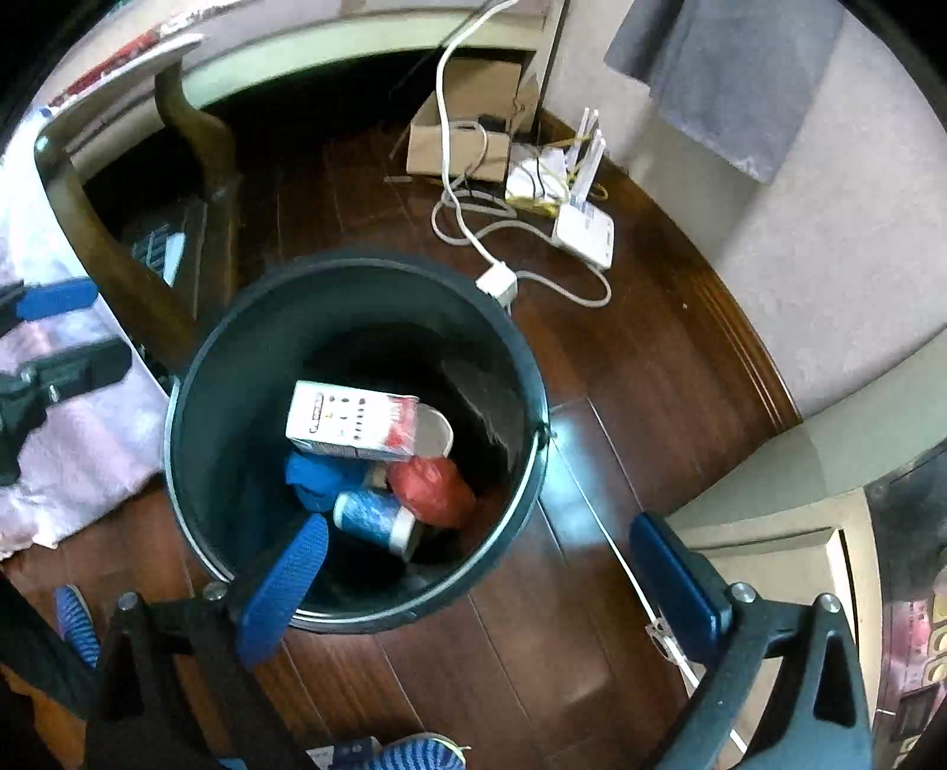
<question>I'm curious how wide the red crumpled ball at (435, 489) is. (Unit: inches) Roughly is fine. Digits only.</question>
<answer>2</answer>
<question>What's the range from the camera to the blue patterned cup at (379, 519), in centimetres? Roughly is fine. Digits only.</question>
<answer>34</answer>
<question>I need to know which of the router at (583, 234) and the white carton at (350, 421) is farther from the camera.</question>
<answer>router</answer>
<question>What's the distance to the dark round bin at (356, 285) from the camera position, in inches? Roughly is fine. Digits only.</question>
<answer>10</answer>
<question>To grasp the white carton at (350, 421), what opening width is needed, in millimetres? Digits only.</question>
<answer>65</answer>
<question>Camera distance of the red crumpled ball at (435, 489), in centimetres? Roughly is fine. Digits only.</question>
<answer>30</answer>
